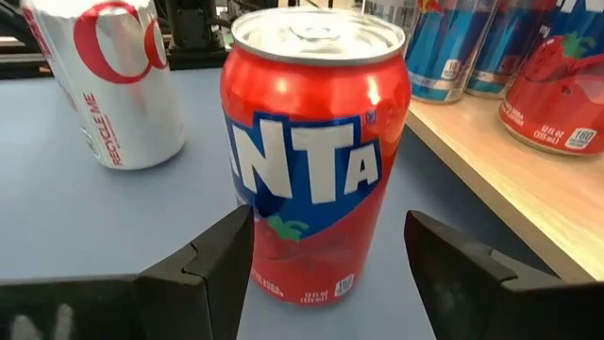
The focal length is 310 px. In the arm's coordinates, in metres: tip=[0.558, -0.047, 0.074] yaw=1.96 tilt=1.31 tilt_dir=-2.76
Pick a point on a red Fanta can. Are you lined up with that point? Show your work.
Red Fanta can: at (316, 152)
Spot straight below the gripper: (333, 222)
Error right in the image ≈ -0.008 m
Error up in the image ≈ 0.000 m
Image right, in the arm's axes = (cos(yaw), sin(yaw)) = (cos(1.96), sin(1.96)) = (-0.379, 0.925)
Image up, in the arm's axes = (-sin(yaw), cos(yaw)) = (-0.925, -0.379)
Move = error right × image right + error up × image up = -0.008 × (-0.379, 0.925) + 0.000 × (-0.925, -0.379) = (0.003, -0.007) m
Target = tip + move = (0.558, -0.047) + (0.003, -0.007) = (0.561, -0.054) m
Distance to move = √(0.003² + (-0.007)²) = 0.008 m
Lined up (within 0.02 m)? 0.008 < 0.02, so yes
